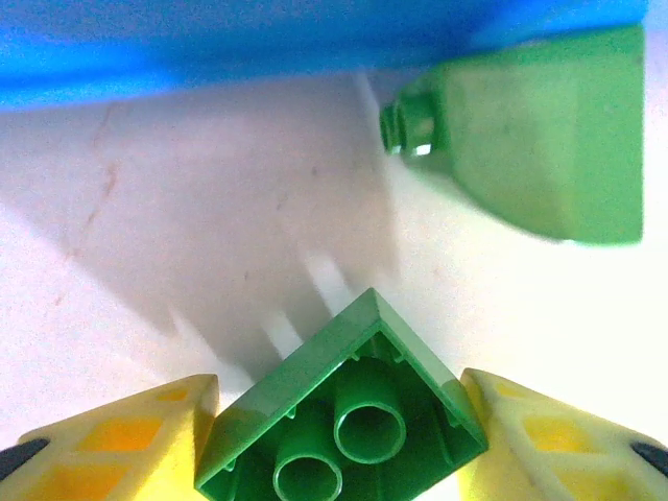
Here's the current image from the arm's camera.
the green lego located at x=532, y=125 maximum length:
0.04 m
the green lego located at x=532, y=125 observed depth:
0.06 m
